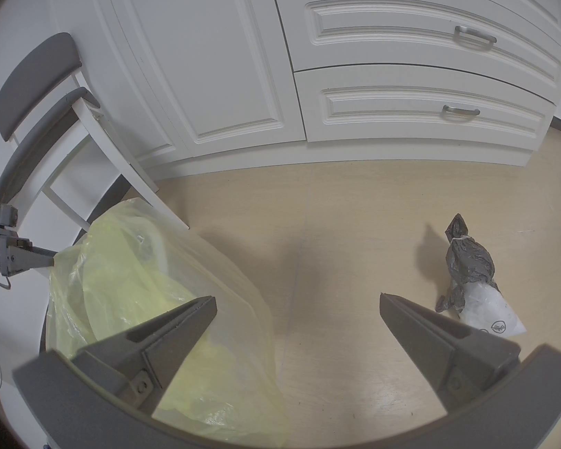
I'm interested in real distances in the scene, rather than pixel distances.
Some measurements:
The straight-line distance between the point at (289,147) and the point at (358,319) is 45.2cm.
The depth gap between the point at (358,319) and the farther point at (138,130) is 22.8cm.
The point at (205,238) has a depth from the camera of 45.6cm.
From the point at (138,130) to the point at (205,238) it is 48.7cm.
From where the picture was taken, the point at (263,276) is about 35.6cm away.
